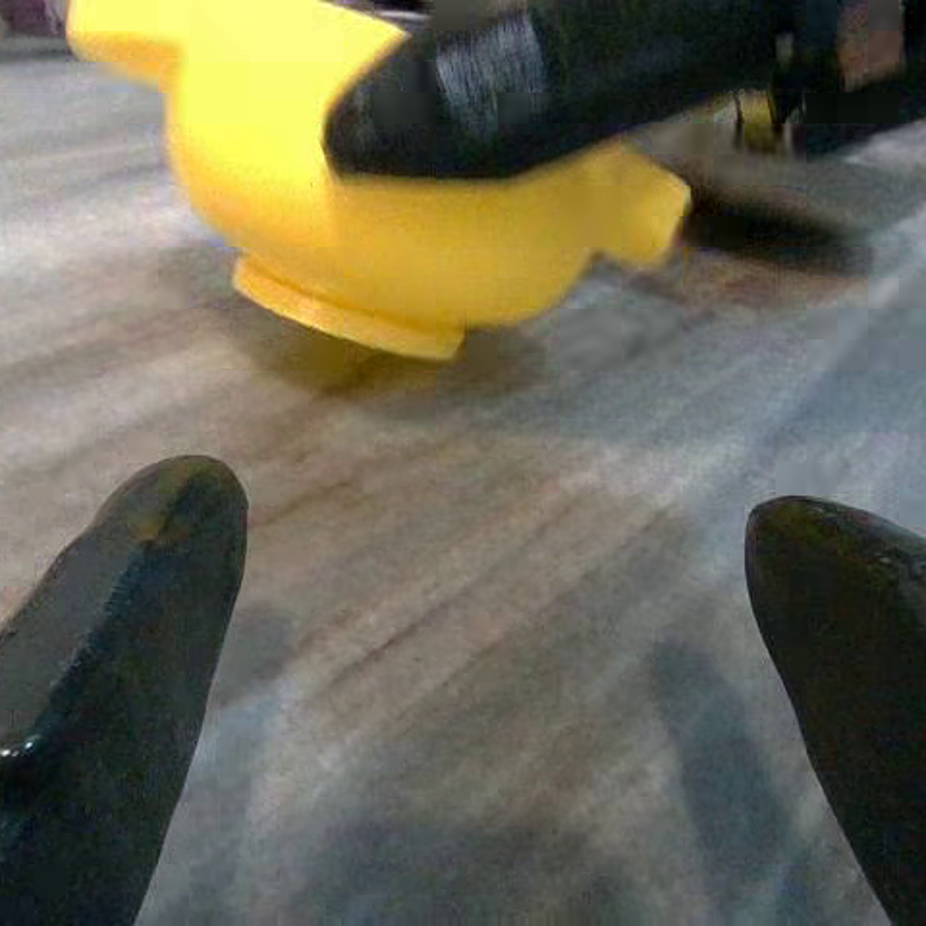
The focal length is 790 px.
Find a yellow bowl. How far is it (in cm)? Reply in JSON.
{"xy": [390, 265], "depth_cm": 15.0}
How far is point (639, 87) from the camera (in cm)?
10.9
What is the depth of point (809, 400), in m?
0.22
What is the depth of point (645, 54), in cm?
10.6
